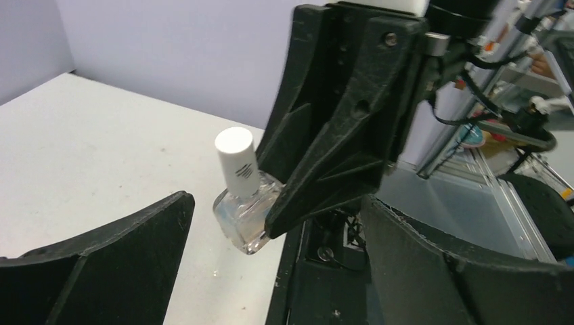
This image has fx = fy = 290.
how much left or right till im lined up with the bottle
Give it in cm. left: 1.4 cm
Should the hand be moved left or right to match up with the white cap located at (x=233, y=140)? left
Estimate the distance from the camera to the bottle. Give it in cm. ~13.8 cm
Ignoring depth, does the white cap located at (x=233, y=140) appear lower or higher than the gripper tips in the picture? higher
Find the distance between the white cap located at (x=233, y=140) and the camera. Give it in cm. ~12.0 cm
